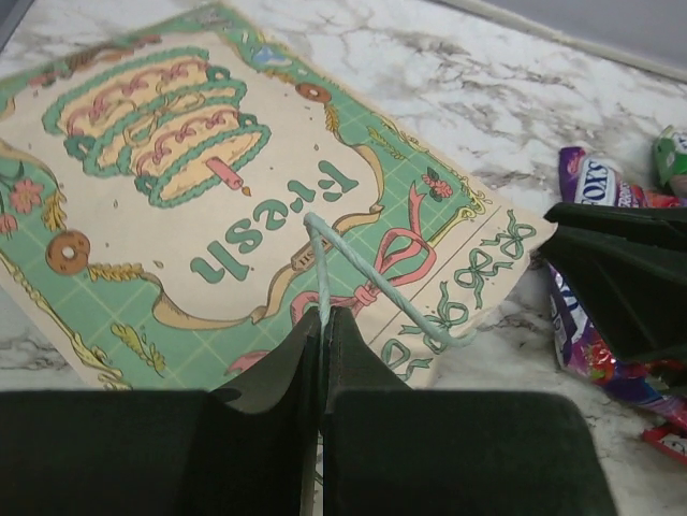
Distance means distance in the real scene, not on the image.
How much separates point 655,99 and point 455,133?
32.6 cm

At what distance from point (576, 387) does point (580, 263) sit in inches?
7.73

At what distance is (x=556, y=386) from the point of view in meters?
0.350

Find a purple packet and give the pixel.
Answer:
(585,323)

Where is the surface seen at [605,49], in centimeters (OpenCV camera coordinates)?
(35.4, -29.2, 57.0)

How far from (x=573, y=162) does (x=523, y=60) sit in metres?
0.164

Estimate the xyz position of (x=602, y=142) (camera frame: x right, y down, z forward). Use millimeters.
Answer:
(299, -142, 488)

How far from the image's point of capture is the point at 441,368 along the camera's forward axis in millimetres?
332

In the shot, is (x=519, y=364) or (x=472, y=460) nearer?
(x=472, y=460)

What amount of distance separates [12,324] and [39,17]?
283mm

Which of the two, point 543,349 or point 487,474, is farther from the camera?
point 543,349

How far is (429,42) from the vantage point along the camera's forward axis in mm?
486

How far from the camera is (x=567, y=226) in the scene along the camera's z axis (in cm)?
22.1

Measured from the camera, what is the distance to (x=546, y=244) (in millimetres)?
212

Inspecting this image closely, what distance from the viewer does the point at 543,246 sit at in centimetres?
21.5

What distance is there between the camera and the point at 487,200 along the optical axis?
216 mm

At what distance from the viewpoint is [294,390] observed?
0.078m

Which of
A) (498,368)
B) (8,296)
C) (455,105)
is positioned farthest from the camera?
(455,105)
